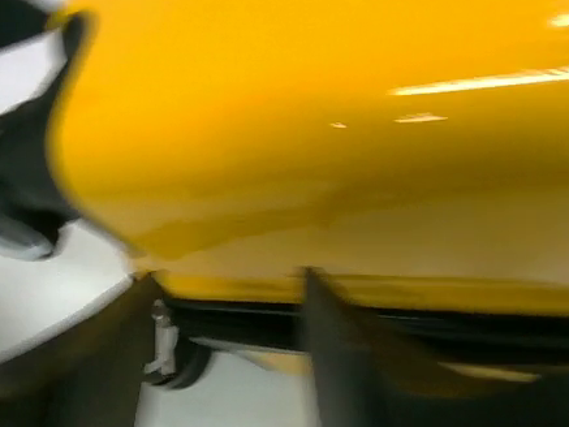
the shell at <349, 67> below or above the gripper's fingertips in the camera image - above
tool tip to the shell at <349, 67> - 0.069 m
